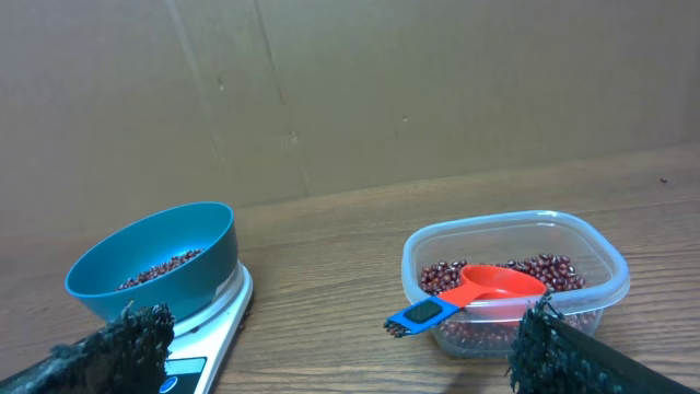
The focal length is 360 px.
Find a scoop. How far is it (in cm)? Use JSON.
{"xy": [401, 326], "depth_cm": 21.1}
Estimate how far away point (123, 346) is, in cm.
7.4
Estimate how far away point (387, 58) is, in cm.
54.2
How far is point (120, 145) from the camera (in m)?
0.663
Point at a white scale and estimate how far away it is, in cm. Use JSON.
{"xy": [205, 333], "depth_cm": 34.7}
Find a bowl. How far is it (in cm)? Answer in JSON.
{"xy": [193, 226], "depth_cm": 44.7}
